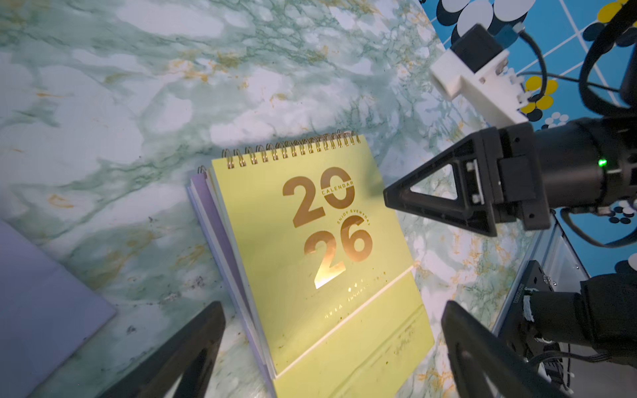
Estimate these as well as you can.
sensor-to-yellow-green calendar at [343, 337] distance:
7 inches.
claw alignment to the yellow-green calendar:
Right: 0 inches, down: 3 inches.
